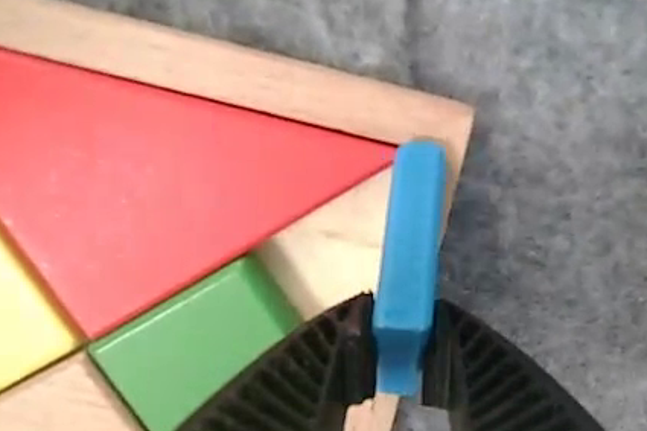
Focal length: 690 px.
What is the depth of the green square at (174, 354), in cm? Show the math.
Real size ≈ 3.8 cm
Opposite edges: (120, 397), (270, 279)
Size in pixels = √((270 − 120)² + (397 − 279)²) = 191 px
Distance = focal length × real size ÷ size in pixels = 690 × 3.8 ÷ 191 = 13.7 cm
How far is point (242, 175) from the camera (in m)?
0.126
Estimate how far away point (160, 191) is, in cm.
12.7
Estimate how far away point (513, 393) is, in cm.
10.2
